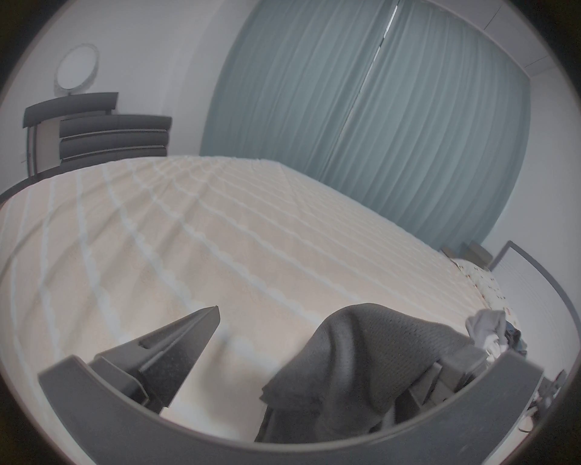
In camera coordinates, the spot at pixel (412, 191) has a depth of 106.8 centimetres.
In camera coordinates, the spot at pixel (343, 125) has a depth of 111.1 centimetres.
In camera coordinates, the spot at pixel (294, 327) has a depth of 15.7 centimetres.
In camera coordinates, the spot at pixel (328, 147) has a depth of 122.3 centimetres.
In camera coordinates, the spot at pixel (313, 111) has a depth of 115.2 centimetres.
